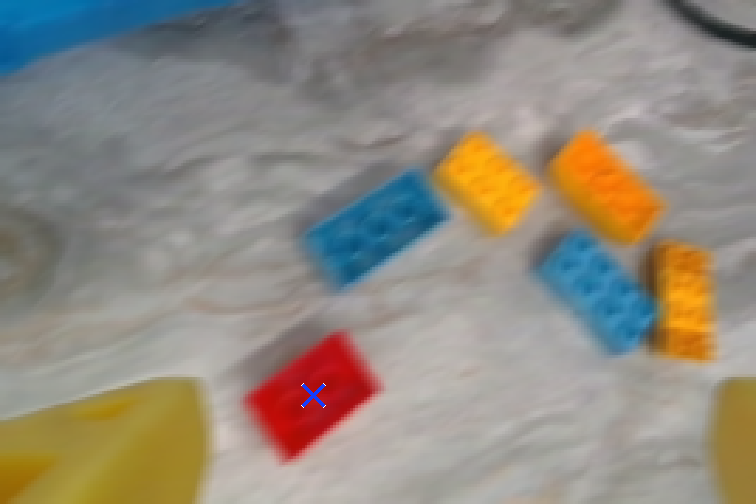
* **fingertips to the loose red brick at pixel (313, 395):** 21.4 cm.
